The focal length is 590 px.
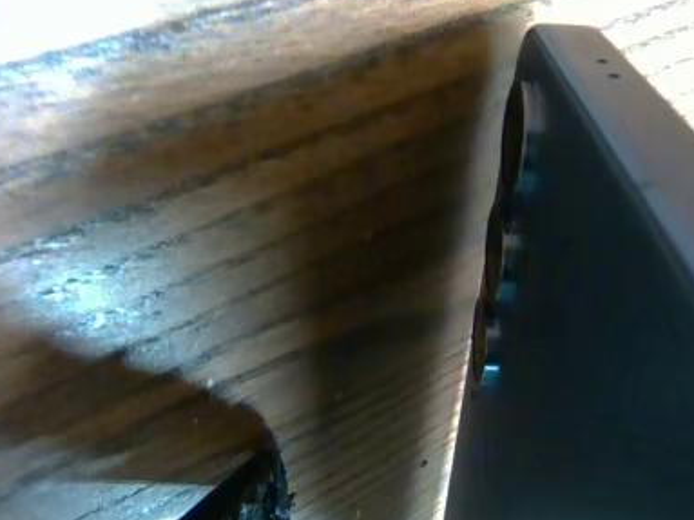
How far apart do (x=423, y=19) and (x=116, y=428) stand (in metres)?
0.062

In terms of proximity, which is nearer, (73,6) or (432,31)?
(73,6)

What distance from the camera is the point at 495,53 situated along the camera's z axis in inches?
3.10

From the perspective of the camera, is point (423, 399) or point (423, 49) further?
point (423, 399)

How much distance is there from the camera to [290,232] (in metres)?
0.075

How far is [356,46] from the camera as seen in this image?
0.216ft

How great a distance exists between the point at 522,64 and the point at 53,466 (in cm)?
7.7

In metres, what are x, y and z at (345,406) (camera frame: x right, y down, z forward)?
(0.000, 0.026, 0.103)

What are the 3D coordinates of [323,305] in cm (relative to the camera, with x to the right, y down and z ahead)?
(-0.3, 0.7, 8.6)

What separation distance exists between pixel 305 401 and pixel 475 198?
4.2 cm

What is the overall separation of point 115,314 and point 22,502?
0.027 m

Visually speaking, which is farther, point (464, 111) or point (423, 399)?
point (423, 399)

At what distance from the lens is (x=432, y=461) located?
138 mm

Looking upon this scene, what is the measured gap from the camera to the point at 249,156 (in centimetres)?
6.6

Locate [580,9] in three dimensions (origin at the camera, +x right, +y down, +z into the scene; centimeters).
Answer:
(3.5, -3.7, 8.4)

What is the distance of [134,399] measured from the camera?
0.075m

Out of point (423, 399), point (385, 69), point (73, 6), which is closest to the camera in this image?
point (73, 6)

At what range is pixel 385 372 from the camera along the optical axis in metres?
0.105

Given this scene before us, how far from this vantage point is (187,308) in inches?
2.84

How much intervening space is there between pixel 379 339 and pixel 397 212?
0.024 meters

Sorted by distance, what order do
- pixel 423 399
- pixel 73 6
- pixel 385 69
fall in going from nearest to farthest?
pixel 73 6 < pixel 385 69 < pixel 423 399

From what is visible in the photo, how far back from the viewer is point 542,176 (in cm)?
6.7

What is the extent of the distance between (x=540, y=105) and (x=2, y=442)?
7.1 centimetres
